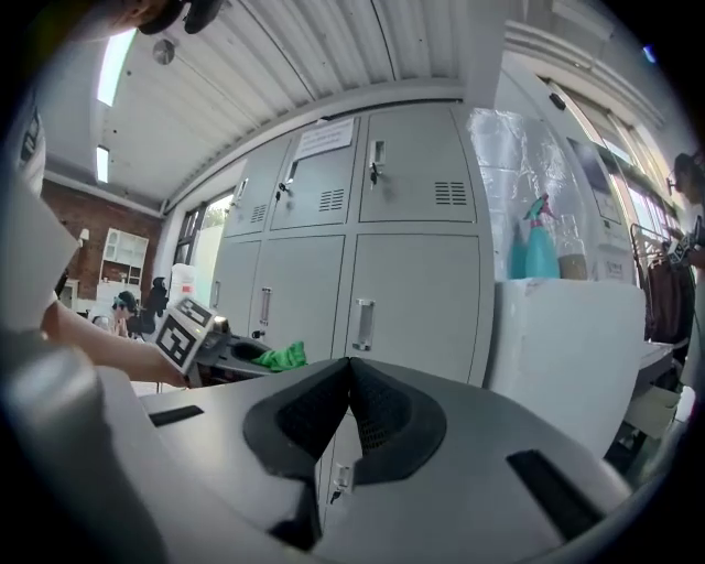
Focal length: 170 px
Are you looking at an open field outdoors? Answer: No, it's indoors.
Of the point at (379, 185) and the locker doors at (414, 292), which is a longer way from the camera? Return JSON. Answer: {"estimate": "point at (379, 185)"}
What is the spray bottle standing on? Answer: A white, box-like surface.
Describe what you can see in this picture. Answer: A bank of grey metal lockers stands ahead of my gripper, with a spray bottle on a white surface to the right and another gripper holding a green cloth-like item to the left.
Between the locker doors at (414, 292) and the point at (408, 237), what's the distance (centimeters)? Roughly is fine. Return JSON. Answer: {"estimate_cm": 12}
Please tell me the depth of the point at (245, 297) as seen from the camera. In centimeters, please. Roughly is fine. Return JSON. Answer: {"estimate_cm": 49}
